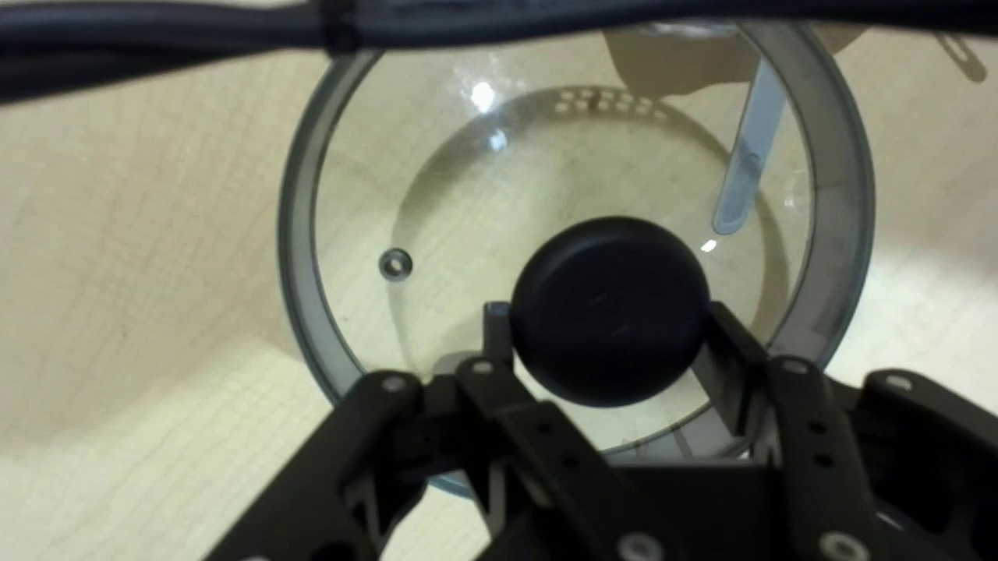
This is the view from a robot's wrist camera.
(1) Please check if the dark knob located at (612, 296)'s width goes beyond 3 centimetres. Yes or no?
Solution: Yes
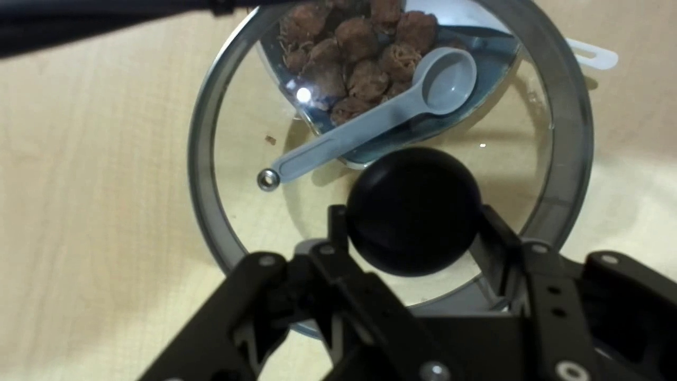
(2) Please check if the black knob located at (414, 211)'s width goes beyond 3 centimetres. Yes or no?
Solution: Yes
